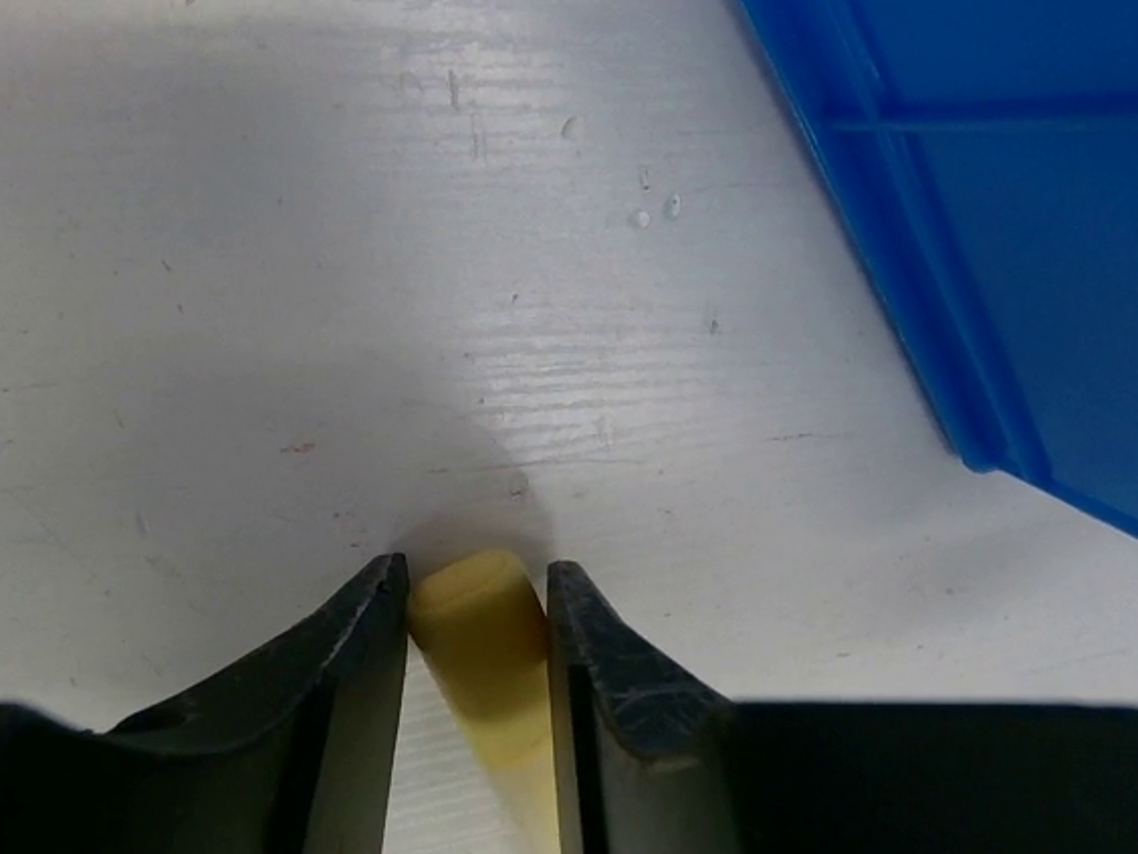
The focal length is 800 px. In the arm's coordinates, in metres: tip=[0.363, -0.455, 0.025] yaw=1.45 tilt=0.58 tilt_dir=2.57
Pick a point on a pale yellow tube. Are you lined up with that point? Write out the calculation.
Pale yellow tube: pixel (477, 624)
Spot straight below the gripper: (477, 575)
Gap right in the image ≈ -0.002 m
Gap up in the image ≈ -0.006 m
Image right, in the arm's axes = (cos(yaw), sin(yaw)) = (cos(1.45), sin(1.45)) = (0.121, 0.993)
Image up, in the arm's axes = (-sin(yaw), cos(yaw)) = (-0.993, 0.121)
Move = gap right × image right + gap up × image up = -0.002 × (0.121, 0.993) + (-0.006) × (-0.993, 0.121) = (0.006, -0.003) m
Target = tip + move = (0.363, -0.455) + (0.006, -0.003) = (0.369, -0.458) m
Length of the move = √(0.006² + (-0.003)²) = 0.007 m
Lined up (within 0.02 m)? 0.007 < 0.02, so yes
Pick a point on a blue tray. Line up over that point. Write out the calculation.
Blue tray: pixel (985, 130)
Spot straight below the gripper: (477, 575)
Gap right in the image ≈ 0.053 m
Gap up in the image ≈ 0.075 m
Image right, in the arm's axes = (cos(yaw), sin(yaw)) = (cos(1.45), sin(1.45)) = (0.121, 0.993)
Image up, in the arm's axes = (-sin(yaw), cos(yaw)) = (-0.993, 0.121)
Move = gap right × image right + gap up × image up = 0.053 × (0.121, 0.993) + 0.075 × (-0.993, 0.121) = (-0.068, 0.062) m
Target = tip + move = (0.363, -0.455) + (-0.068, 0.062) = (0.295, -0.393) m
Length of the move = √((-0.068)² + 0.062²) = 0.092 m
Lined up before the move (within 0.02 m)? 0.092 ≥ 0.02, so no
